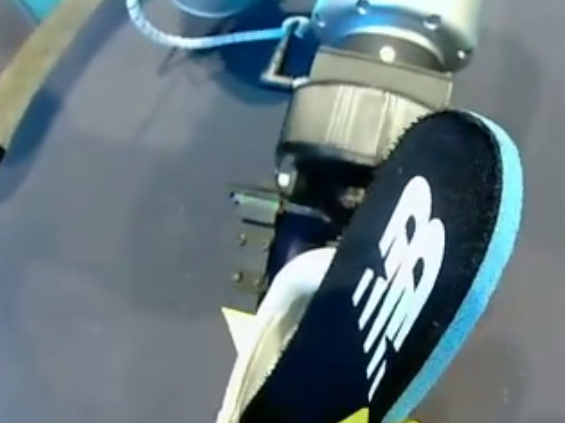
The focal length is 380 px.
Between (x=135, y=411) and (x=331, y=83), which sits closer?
(x=331, y=83)

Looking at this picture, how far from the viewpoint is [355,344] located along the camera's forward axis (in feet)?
0.341

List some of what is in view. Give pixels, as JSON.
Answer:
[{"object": "dark insole", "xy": [400, 281]}]

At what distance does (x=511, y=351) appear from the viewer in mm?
216

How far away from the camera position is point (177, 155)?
30.8 cm

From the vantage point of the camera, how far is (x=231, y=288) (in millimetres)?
208

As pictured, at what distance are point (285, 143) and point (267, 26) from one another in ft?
0.869

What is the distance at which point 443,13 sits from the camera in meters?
0.157

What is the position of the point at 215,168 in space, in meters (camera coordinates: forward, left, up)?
(0.297, 0.054, 0.035)

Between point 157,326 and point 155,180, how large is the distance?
0.115 metres

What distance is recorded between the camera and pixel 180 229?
0.933 feet

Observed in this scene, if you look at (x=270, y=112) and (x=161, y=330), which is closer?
(x=161, y=330)

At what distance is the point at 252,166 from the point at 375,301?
8.17 inches

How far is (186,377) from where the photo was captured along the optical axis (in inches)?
9.71

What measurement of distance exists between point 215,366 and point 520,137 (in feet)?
0.994

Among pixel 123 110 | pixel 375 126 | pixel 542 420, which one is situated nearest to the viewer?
pixel 375 126

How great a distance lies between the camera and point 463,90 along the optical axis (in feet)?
0.964

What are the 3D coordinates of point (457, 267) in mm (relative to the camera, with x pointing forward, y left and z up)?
(76, -38, -12)
